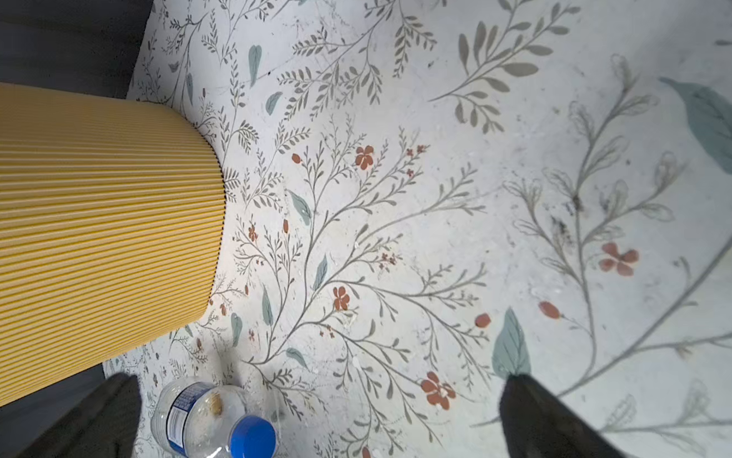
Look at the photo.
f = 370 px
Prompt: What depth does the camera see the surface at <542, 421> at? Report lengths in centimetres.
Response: approximately 8.8 centimetres

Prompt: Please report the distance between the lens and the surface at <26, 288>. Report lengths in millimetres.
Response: approximately 225 millimetres

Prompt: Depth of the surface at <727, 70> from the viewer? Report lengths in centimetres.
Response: approximately 12.7 centimetres

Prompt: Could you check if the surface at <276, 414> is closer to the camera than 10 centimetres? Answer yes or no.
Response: no

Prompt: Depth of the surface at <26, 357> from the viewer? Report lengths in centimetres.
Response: approximately 24.9 centimetres

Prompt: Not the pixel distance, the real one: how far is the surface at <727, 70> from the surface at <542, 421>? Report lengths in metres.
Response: approximately 0.120 metres

